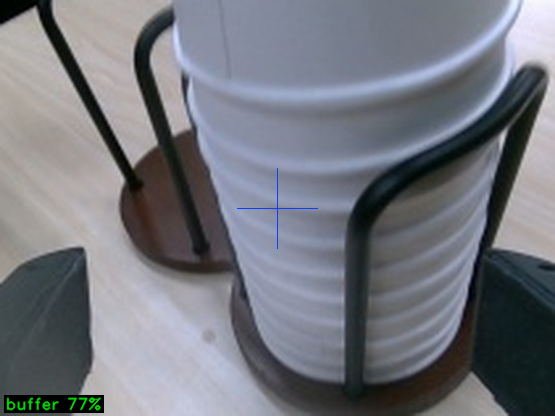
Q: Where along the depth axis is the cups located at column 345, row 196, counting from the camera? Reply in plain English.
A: Looking through the camera, the cups located at column 345, row 196 are about 0.142 meters away.
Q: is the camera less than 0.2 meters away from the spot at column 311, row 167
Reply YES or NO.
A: YES
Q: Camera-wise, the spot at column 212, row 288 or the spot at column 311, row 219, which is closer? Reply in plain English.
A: Of the spot at column 212, row 288 and the spot at column 311, row 219, the lower depth value goes to the spot at column 311, row 219.
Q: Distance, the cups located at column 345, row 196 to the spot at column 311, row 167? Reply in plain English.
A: As the crow flies, the cups located at column 345, row 196 to the spot at column 311, row 167 is 0.012 meters.
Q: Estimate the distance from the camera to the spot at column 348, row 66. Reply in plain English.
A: The spot at column 348, row 66 has a depth from the camera of 0.121 meters.
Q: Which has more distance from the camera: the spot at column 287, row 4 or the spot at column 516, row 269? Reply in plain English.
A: Between the spot at column 516, row 269 and the spot at column 287, row 4, the greater distance from the camera belongs to the spot at column 287, row 4.
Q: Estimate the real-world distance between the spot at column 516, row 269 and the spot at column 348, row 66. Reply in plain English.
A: The spot at column 516, row 269 and the spot at column 348, row 66 sit about 0.054 meters from each other.
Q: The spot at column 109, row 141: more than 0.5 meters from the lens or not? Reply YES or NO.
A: NO
